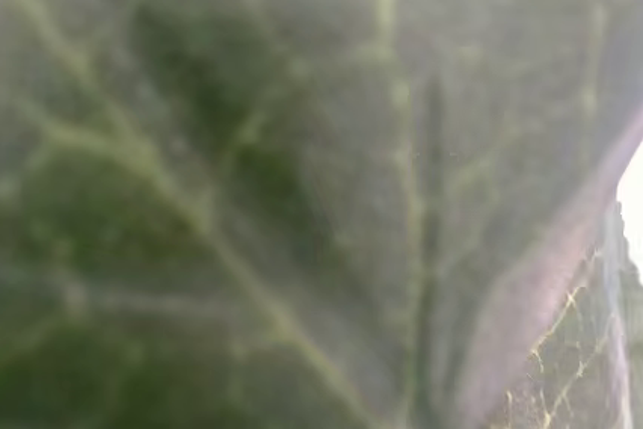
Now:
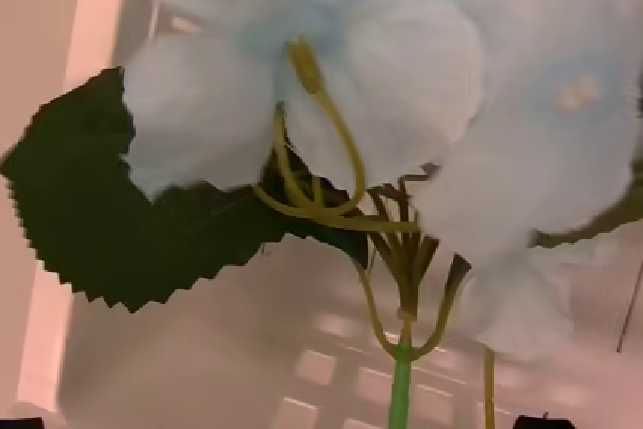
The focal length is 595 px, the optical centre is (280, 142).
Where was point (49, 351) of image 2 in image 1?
out of view
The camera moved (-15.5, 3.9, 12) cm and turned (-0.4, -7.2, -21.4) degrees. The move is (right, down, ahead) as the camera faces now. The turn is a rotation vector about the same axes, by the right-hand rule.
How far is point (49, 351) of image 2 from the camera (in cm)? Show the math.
Same point in image 1: out of view, so can't triangulate
Depth ≈ 19.3 cm
